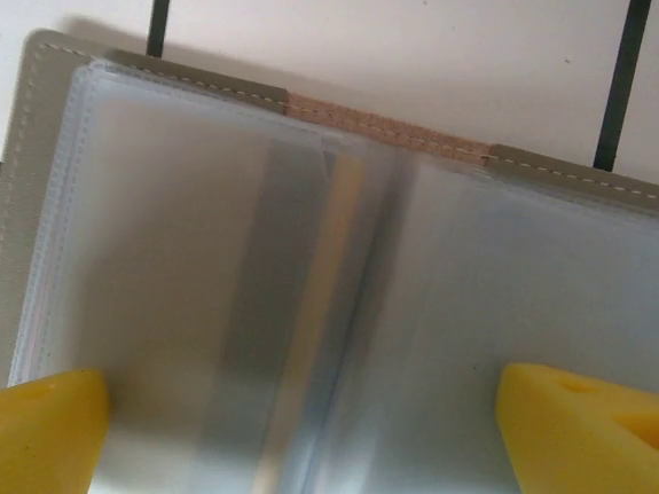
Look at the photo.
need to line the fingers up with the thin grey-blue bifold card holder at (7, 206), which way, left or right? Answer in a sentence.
The lateral correction needed for the thin grey-blue bifold card holder at (7, 206) is to the left.
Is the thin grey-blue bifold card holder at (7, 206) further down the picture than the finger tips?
No.
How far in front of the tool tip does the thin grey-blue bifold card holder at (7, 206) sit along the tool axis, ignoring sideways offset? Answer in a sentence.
Projected onto the approach axis, the distance from the fingertips to the thin grey-blue bifold card holder at (7, 206) comes to 3.1 cm.
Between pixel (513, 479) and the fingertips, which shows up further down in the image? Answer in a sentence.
Pixel (513, 479) is further down in the image.
